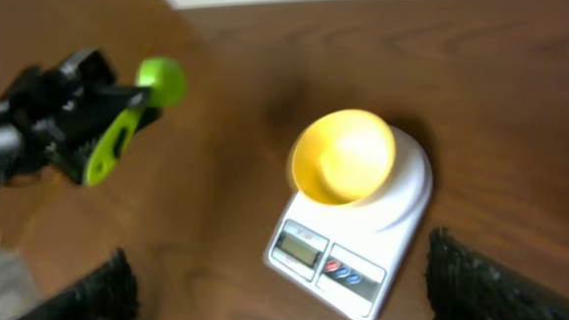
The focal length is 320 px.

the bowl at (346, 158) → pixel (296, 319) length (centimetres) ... 20.3
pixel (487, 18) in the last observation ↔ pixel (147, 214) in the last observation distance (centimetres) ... 62.9
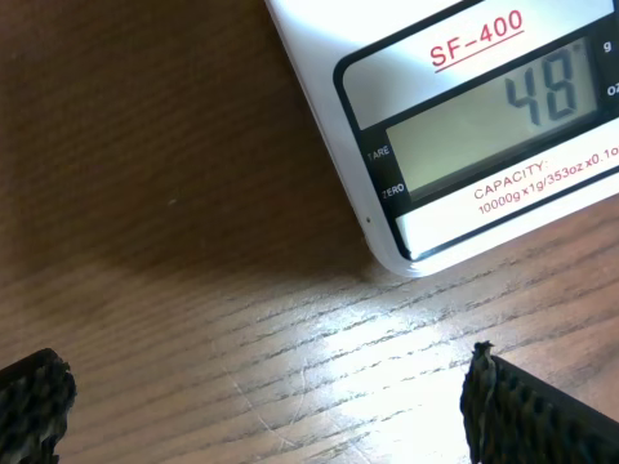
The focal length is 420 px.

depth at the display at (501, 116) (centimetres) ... 10.8
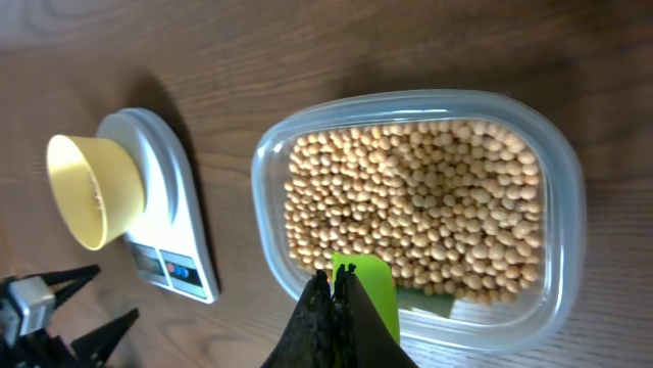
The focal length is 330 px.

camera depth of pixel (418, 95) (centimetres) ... 14.1
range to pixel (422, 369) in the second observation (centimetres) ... 14.2
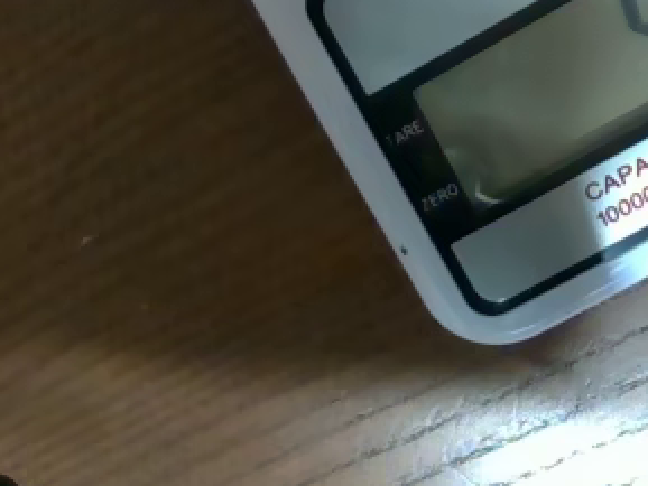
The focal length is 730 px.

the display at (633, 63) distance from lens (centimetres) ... 10.1
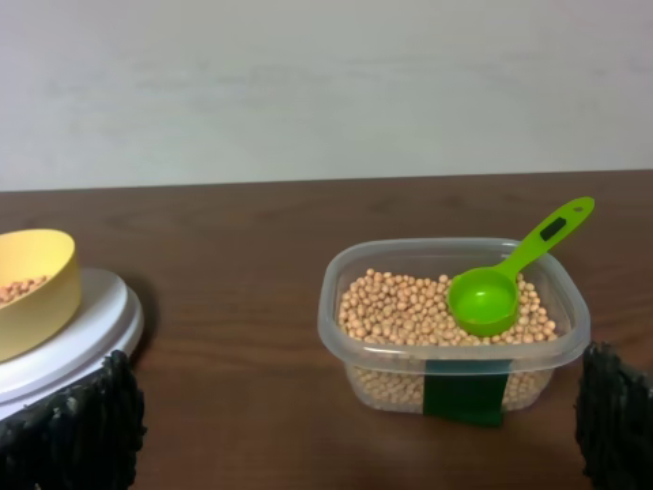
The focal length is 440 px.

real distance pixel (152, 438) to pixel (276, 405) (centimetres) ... 8.1
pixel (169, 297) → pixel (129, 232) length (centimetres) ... 16.4
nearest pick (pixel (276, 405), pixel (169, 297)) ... pixel (276, 405)
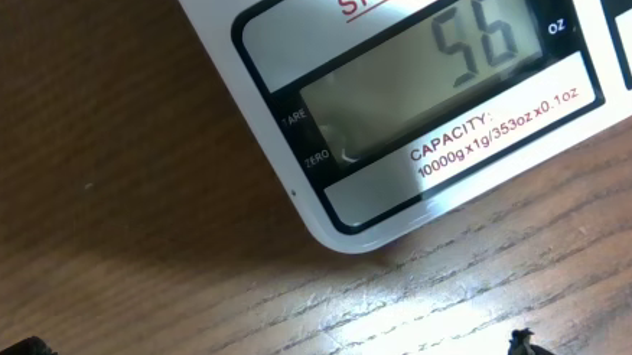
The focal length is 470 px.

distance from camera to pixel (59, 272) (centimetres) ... 12.6
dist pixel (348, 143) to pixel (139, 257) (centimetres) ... 6.7
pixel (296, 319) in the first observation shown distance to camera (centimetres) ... 38.7
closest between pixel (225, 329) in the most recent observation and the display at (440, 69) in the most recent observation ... display at (440, 69) in the most recent observation
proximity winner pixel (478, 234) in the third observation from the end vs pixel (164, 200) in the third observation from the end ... pixel (478, 234) in the third observation from the end
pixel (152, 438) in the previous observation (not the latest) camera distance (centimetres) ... 29.0
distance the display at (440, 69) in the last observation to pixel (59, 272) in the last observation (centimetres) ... 11.3
